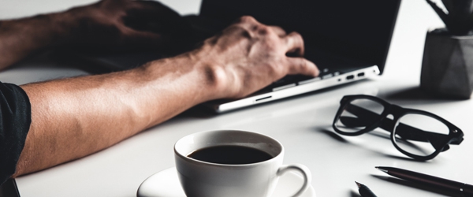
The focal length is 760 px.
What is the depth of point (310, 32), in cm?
107.6
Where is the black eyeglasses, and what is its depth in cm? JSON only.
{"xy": [396, 122], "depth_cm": 80.4}
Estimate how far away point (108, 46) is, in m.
1.06
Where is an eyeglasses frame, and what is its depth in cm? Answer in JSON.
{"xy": [396, 117], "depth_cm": 81.0}
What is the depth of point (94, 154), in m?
0.76
